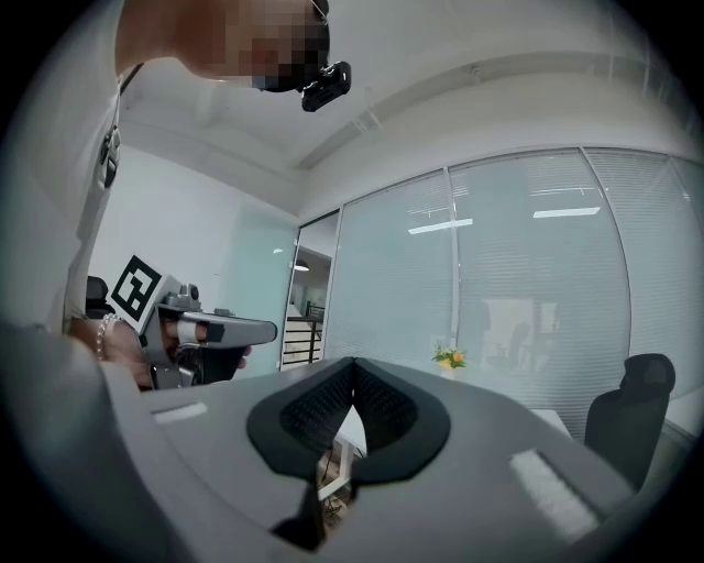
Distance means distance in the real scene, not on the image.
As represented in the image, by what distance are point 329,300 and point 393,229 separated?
0.874 metres

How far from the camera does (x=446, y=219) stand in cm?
99.1

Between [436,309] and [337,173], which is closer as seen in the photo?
[436,309]

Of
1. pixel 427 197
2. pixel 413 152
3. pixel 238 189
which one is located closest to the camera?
pixel 427 197

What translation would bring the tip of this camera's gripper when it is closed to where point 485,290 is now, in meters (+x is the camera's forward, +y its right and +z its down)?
(0.660, 0.719, 0.030)

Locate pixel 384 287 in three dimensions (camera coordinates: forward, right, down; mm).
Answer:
(1203, 217, 87)

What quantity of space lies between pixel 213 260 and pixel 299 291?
4.382ft

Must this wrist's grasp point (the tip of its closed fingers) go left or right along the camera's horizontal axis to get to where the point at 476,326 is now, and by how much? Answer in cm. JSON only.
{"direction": "right", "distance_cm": 66.6}

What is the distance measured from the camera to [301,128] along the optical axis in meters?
1.765

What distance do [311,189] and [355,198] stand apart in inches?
45.77

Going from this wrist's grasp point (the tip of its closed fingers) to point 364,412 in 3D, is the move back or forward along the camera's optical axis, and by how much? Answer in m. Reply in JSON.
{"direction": "back", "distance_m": 0.019}

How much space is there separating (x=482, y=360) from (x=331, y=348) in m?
1.157

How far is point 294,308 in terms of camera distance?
2.545 metres

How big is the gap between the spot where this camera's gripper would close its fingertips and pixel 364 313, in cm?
119.0

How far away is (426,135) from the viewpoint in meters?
1.196

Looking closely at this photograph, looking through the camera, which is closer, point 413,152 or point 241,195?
point 413,152

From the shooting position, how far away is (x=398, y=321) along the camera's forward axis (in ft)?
3.504

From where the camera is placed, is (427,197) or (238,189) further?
(238,189)

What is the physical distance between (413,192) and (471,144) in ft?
2.034

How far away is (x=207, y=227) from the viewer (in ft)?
4.869

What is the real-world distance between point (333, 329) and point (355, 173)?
1707 millimetres

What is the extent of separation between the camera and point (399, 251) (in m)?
1.181

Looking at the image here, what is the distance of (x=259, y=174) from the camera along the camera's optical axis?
6.289 ft

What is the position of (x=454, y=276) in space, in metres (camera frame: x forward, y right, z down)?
(0.894, 0.589, 0.005)

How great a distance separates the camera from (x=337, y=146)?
2094 millimetres

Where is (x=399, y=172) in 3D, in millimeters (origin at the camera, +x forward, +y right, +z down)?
(1321, 402, -930)

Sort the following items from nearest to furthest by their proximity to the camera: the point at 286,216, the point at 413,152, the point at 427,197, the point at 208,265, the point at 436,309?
the point at 436,309 < the point at 427,197 < the point at 413,152 < the point at 208,265 < the point at 286,216
